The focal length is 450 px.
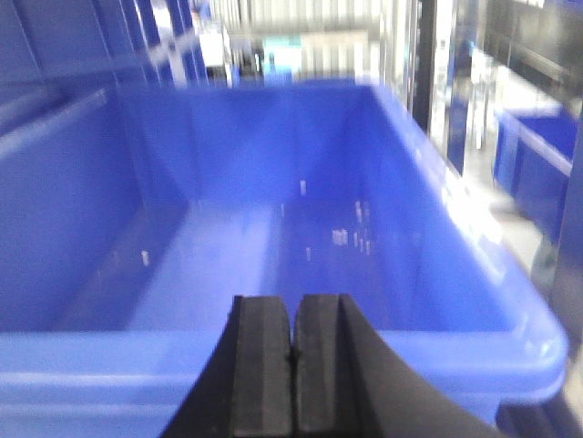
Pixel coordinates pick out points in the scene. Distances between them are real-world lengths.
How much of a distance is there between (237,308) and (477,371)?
94mm

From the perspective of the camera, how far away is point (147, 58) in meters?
0.586

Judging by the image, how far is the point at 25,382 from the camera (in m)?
0.156

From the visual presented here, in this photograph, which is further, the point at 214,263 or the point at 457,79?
the point at 457,79

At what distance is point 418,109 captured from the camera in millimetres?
909

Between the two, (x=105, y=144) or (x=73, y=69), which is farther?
(x=73, y=69)

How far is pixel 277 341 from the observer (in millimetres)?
92

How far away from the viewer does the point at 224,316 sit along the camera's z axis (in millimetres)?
429

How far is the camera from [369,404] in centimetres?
7.0

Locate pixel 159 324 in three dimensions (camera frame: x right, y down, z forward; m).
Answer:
(-0.123, 0.112, 0.423)

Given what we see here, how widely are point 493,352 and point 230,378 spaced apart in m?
0.111

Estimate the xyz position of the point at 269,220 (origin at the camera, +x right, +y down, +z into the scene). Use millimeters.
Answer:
(-29, 21, 591)

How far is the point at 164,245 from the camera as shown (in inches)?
21.54

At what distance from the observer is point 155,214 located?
617 mm

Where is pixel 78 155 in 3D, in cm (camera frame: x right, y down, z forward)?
(-22.4, -5.1, 47.9)

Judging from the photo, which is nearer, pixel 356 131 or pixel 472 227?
pixel 472 227

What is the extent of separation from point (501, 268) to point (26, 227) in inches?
14.61

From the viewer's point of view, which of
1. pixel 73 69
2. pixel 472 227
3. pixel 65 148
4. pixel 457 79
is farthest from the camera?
pixel 457 79

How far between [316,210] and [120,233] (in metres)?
0.252

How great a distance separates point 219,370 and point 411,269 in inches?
11.21

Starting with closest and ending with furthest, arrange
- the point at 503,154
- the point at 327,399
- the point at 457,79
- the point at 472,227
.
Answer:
the point at 327,399
the point at 472,227
the point at 457,79
the point at 503,154

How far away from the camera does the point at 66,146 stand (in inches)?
18.03

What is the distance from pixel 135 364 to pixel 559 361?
0.481 feet
